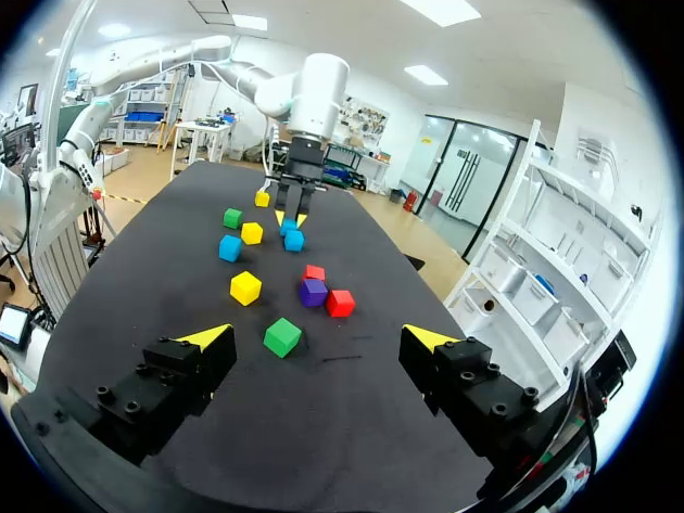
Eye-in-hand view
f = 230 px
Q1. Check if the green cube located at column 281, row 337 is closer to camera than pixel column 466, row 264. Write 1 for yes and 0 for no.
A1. 1

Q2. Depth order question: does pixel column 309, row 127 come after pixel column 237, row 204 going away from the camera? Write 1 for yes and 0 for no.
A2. 0

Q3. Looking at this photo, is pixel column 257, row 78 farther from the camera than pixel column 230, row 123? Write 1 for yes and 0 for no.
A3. 0

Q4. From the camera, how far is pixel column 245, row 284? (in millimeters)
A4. 281 mm

